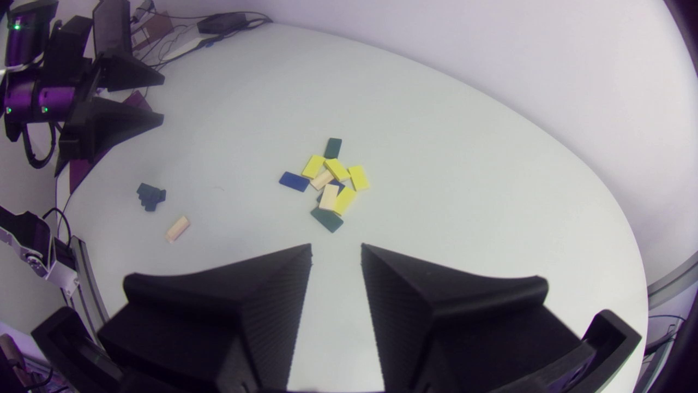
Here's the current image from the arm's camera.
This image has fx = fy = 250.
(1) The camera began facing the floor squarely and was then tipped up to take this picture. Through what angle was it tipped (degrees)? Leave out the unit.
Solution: 32
